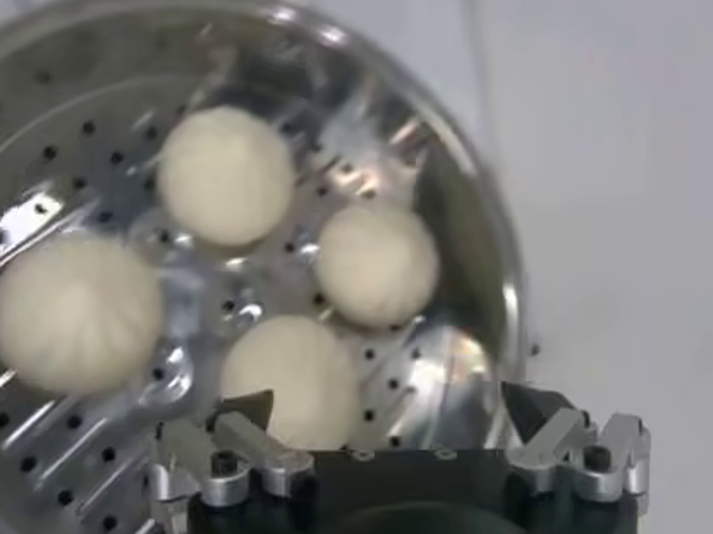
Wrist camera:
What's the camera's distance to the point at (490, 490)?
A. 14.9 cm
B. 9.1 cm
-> A.
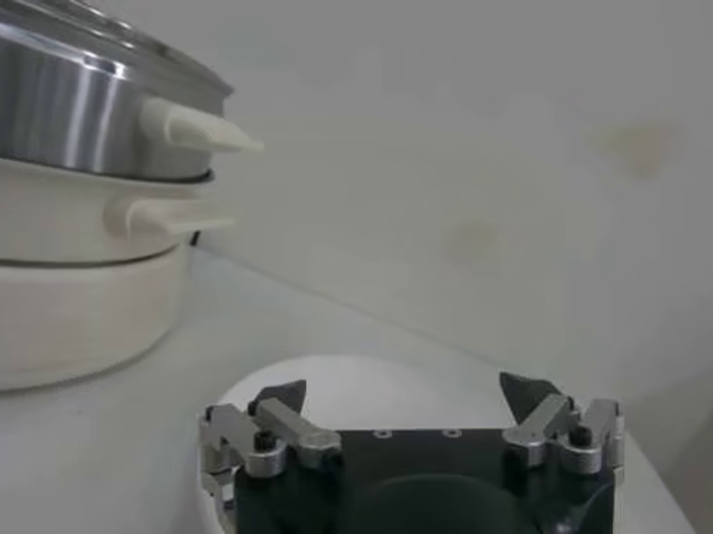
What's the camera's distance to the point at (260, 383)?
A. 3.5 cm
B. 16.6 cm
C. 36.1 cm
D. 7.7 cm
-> C.
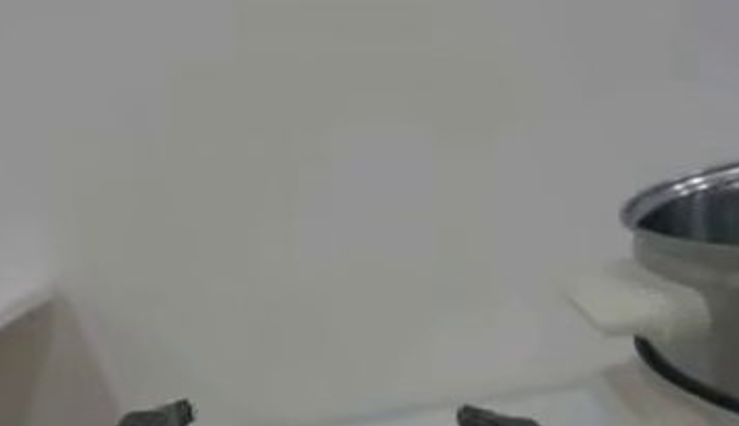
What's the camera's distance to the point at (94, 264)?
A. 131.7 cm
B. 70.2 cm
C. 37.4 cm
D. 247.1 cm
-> B.
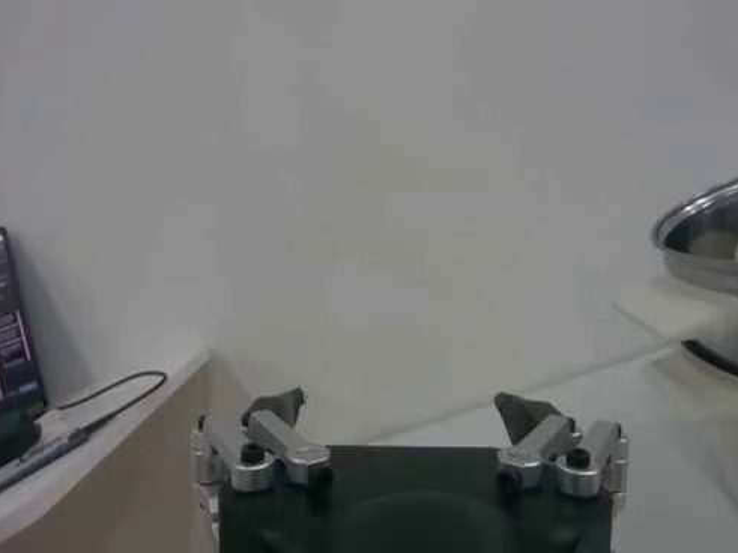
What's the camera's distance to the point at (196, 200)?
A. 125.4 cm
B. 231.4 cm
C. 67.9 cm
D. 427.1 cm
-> C.
